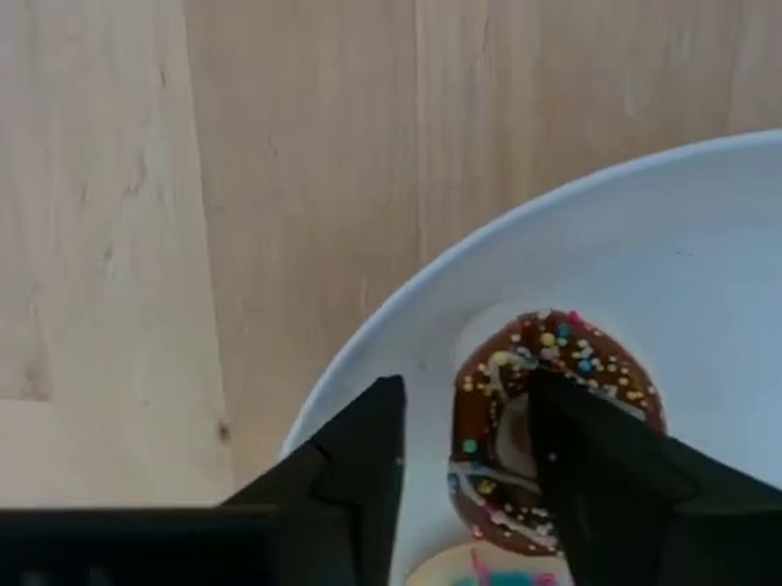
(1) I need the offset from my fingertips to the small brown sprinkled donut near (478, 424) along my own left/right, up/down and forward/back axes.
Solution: right by 0.2 cm, down by 0.3 cm, back by 0.9 cm
